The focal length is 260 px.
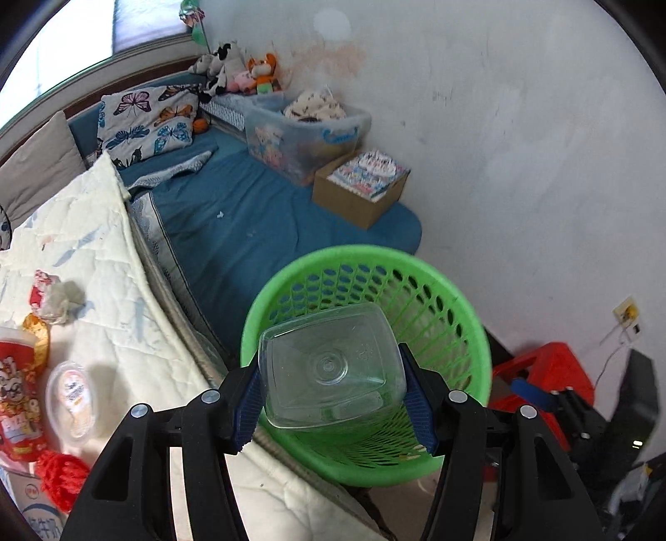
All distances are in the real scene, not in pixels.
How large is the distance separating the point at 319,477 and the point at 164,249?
0.690 m

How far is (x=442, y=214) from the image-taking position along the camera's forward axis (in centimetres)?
78.4

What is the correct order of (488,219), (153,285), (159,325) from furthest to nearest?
(488,219) > (153,285) > (159,325)

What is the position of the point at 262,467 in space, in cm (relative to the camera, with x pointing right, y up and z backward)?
(-4.8, -12.6, -13.7)

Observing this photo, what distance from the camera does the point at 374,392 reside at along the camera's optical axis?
0.088 metres

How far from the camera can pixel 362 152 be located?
2.807 feet

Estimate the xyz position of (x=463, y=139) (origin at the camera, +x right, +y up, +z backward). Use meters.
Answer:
(0.382, 0.420, -0.590)

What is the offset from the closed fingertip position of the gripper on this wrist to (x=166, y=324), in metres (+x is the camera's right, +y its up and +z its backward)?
(-0.142, -0.001, -0.055)

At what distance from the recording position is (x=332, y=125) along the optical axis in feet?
2.163

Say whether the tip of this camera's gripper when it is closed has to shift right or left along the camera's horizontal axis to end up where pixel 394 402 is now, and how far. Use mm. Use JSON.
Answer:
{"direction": "right", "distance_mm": 24}

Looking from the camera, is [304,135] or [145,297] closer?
[145,297]

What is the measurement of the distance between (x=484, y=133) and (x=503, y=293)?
1.727 ft

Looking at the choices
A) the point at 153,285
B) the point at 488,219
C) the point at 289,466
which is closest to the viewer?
the point at 289,466

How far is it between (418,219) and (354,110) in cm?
46.1

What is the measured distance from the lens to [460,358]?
28.3 centimetres

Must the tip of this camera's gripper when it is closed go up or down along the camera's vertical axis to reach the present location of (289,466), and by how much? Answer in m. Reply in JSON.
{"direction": "down", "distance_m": 0.095}

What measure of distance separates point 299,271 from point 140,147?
1.237m

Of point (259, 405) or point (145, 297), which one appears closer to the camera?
point (259, 405)

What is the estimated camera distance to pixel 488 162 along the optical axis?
0.573 m

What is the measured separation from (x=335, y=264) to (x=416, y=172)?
64.3 cm

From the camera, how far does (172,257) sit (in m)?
0.597

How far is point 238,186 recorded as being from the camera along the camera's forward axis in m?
0.786

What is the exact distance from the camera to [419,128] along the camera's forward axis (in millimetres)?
669

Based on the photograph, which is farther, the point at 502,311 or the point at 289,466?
the point at 502,311

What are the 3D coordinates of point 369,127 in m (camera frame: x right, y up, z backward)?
(0.132, 0.554, -0.788)

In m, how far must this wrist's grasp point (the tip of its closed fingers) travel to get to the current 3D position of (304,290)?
0.184

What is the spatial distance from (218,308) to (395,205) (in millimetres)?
655
